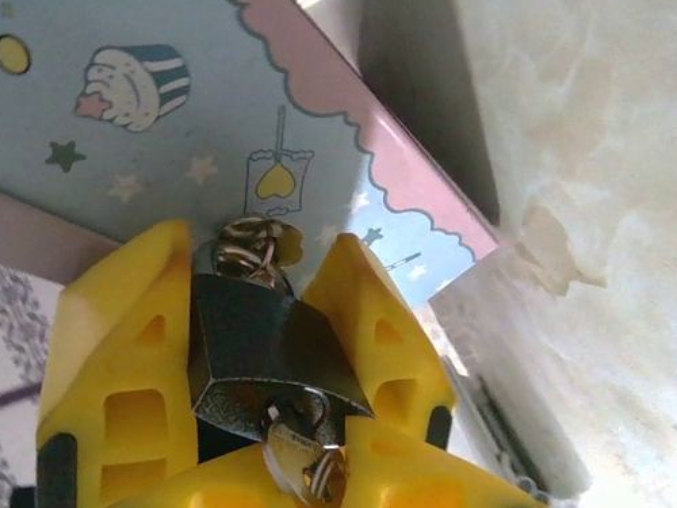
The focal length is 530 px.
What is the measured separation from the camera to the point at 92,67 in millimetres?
86

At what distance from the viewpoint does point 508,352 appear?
10.07 inches

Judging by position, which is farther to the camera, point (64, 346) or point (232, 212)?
point (232, 212)

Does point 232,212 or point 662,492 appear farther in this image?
point 662,492

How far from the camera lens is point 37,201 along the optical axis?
0.310ft

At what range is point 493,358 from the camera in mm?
295

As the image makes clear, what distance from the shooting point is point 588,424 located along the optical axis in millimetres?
200

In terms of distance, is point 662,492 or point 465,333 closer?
point 662,492

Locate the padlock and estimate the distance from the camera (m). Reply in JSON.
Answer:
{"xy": [264, 347], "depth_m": 0.092}

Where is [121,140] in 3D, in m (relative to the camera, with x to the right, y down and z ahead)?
(-0.039, -0.021, 0.093)

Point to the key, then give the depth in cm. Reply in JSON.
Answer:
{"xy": [302, 461], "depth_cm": 7.6}

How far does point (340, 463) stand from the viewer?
3.00 inches

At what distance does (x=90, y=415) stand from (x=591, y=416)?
0.576 feet

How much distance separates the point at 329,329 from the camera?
0.104 metres

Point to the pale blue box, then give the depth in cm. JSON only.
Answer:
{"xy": [75, 69], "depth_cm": 8.5}

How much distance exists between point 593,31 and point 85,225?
0.325 feet

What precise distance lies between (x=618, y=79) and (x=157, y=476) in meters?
0.104

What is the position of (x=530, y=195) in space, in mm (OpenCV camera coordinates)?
(52, -16, 146)

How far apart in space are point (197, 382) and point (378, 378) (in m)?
0.033

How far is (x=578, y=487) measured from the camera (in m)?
0.263
